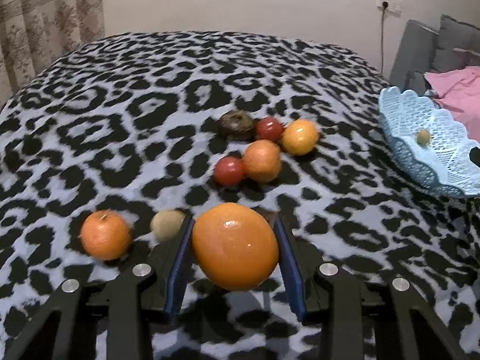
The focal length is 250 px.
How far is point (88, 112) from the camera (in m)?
0.283
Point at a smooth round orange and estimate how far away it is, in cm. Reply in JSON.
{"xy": [234, 243], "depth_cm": 9.2}
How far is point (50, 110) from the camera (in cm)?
27.2
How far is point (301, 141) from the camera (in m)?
0.251
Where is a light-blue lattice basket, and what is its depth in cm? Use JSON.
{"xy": [443, 167], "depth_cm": 28.3}
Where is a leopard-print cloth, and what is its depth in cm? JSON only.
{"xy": [113, 127], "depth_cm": 26.9}
